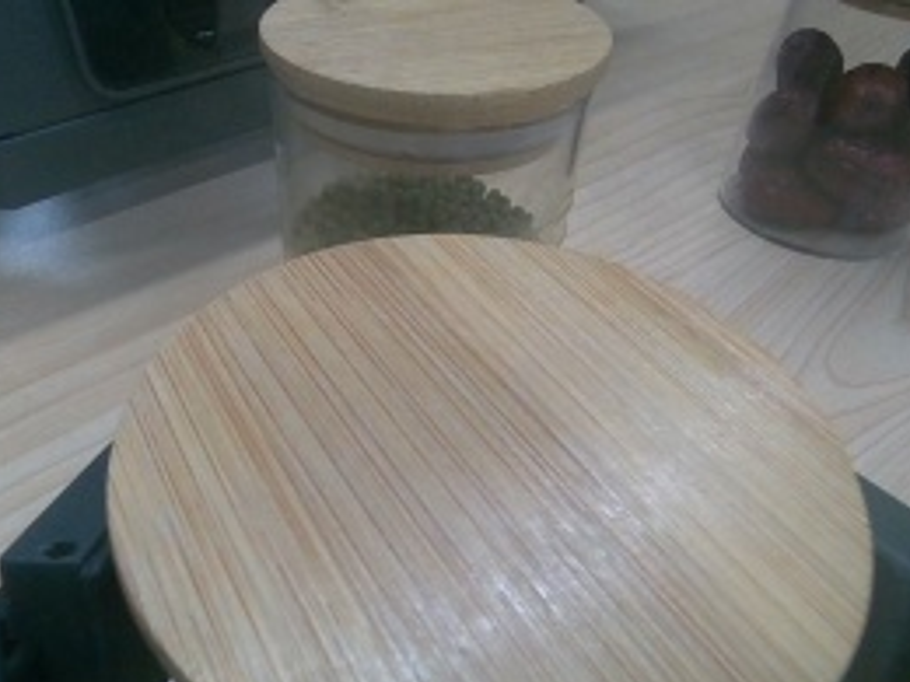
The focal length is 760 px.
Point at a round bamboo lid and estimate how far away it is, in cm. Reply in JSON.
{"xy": [488, 526], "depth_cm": 6.7}
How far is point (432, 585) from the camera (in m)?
0.06
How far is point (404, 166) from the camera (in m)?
0.14
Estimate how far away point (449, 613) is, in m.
0.06
